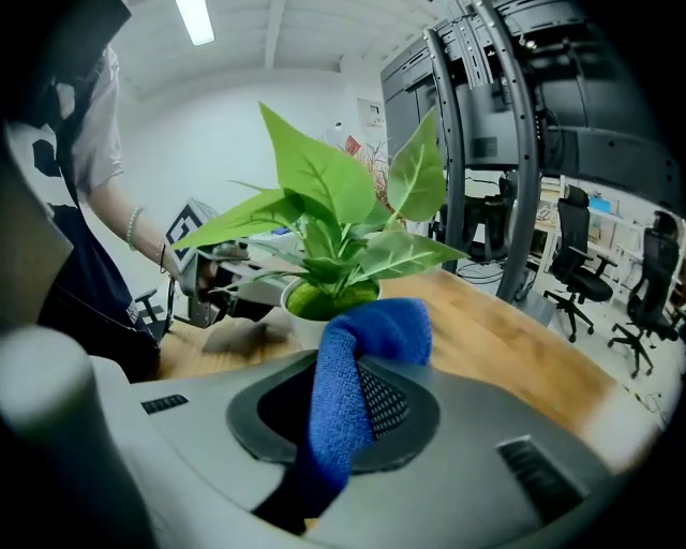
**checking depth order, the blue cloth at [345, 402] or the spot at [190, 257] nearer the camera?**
blue cloth at [345, 402]

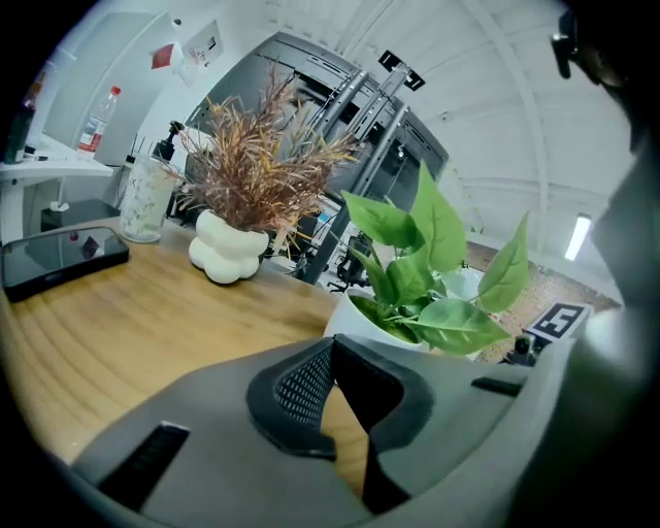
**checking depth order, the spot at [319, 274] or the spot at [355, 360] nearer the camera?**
spot at [355, 360]

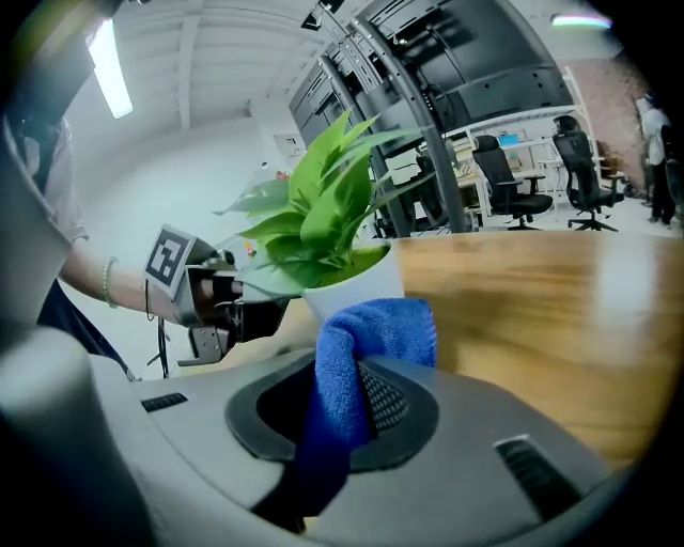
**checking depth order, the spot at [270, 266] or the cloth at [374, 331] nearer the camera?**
cloth at [374, 331]

